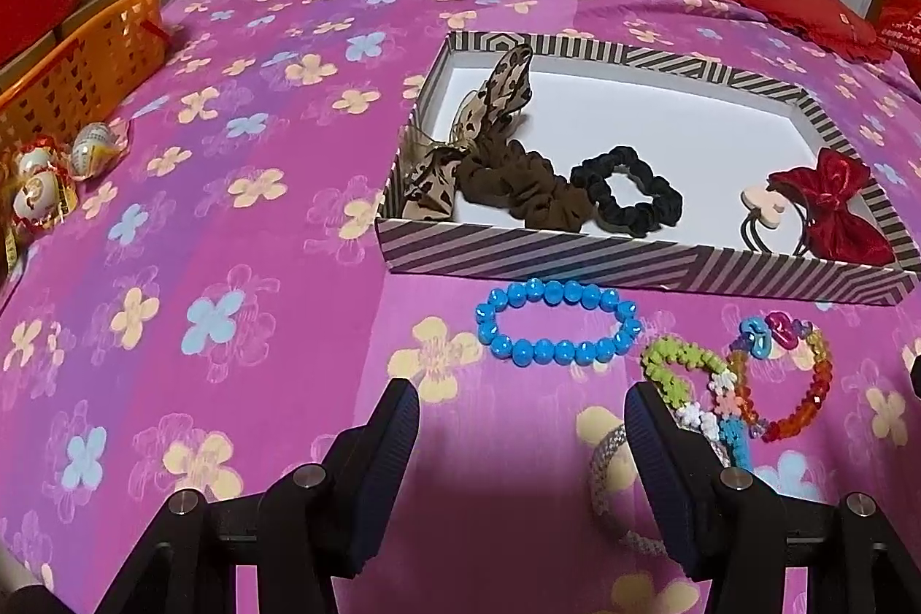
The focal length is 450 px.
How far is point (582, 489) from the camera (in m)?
0.163
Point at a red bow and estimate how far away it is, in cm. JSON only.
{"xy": [835, 233], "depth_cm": 24.3}
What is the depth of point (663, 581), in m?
0.140
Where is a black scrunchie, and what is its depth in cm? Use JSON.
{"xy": [665, 207], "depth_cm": 24.3}
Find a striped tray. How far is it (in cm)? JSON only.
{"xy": [471, 250], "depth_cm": 20.2}
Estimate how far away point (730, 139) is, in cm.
32.1
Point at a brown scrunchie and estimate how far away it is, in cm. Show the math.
Pixel: (498, 174)
Edges: (465, 158), (591, 216)
Apparent size = √((591 - 465)² + (216 - 158)²) = 139 px
Real size ≈ 7.6 cm
Distance = focal length · real size / apparent size = 450 · 7.6 / 139 = 24.6 cm
